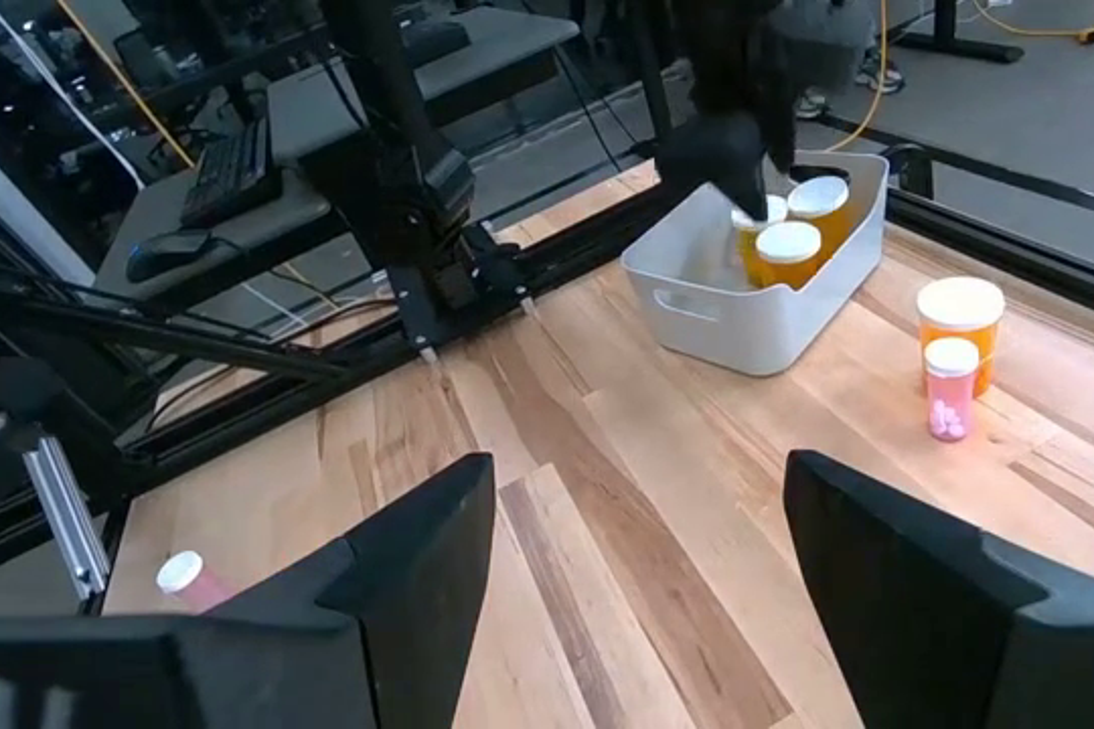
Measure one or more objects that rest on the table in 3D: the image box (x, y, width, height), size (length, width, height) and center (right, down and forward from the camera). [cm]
- pink bottle: [924, 338, 57, 103], [2.5, 2.1, 6.0], [23.3, 1.7, 36.6] cm

